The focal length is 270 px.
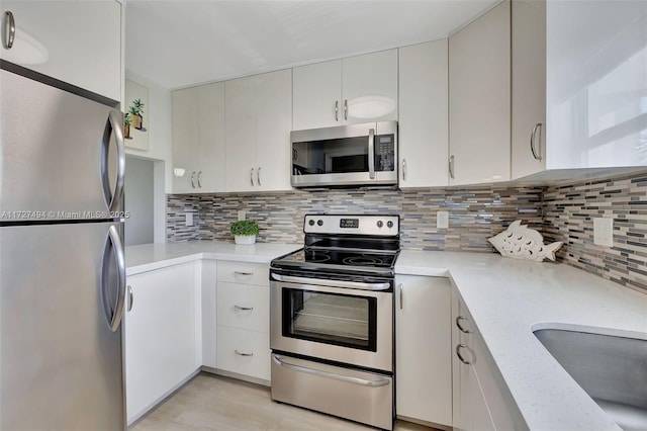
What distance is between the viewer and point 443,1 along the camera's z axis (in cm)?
139

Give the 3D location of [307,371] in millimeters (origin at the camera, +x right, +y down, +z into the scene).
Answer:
(-94, 937, 1629)

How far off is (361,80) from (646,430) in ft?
6.37

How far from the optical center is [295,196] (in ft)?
7.79

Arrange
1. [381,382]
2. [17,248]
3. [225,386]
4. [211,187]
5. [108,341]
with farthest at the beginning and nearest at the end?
[211,187]
[225,386]
[381,382]
[108,341]
[17,248]

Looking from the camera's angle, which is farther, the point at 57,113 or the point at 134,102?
the point at 134,102

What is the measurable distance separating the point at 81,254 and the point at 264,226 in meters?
1.46

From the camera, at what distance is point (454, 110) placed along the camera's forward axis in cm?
164

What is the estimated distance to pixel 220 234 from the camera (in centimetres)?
266

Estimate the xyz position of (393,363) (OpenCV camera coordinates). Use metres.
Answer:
(0.38, 0.81, 1.49)

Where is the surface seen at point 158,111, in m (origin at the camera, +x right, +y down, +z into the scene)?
(-1.40, -0.88, 2.30)

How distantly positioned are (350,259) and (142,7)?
5.95 ft

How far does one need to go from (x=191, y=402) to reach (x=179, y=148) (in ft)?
6.37

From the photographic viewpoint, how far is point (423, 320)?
148 centimetres

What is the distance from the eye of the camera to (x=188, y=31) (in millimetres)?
1620

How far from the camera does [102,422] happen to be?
1.18 metres

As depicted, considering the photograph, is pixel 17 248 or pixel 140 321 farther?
pixel 140 321

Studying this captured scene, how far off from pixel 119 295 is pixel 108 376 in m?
0.37

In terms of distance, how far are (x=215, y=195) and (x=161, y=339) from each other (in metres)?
1.39

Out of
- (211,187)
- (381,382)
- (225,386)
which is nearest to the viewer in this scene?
(381,382)

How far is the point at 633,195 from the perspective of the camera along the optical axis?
1011 mm

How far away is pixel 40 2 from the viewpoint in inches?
41.5

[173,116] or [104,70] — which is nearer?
[104,70]
